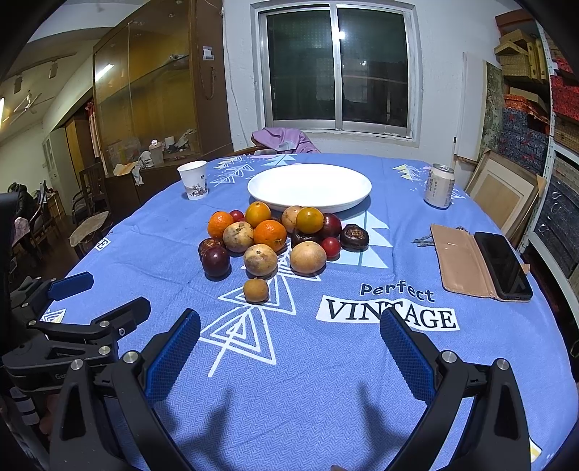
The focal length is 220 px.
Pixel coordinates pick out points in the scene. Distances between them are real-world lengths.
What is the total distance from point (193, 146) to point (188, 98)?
0.341m

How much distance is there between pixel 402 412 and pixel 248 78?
1802mm

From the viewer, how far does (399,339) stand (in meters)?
0.086

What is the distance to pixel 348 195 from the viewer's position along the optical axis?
45.0cm

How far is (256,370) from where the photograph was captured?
17.5cm

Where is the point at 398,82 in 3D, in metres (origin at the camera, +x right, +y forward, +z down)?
(0.769, 1.134, -1.185)

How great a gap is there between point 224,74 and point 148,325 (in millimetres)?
1712

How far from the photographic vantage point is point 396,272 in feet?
0.873

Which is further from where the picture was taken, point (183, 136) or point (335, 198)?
point (183, 136)

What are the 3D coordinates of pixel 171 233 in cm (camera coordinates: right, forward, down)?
(-22.6, 37.9, -2.7)

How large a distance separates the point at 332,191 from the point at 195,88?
117.8 cm

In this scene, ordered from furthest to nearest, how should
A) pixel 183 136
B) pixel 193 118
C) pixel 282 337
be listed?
pixel 183 136
pixel 193 118
pixel 282 337

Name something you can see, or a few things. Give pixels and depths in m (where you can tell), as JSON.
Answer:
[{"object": "wide white plate", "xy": [309, 187], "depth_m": 0.493}, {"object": "drink can", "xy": [439, 185], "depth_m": 0.388}, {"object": "black phone", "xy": [503, 265]}]

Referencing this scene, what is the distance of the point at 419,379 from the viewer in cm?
6.3

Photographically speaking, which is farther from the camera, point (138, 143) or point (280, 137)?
point (138, 143)

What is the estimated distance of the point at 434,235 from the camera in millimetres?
324

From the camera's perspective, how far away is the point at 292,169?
0.545 meters

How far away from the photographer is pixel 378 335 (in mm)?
194
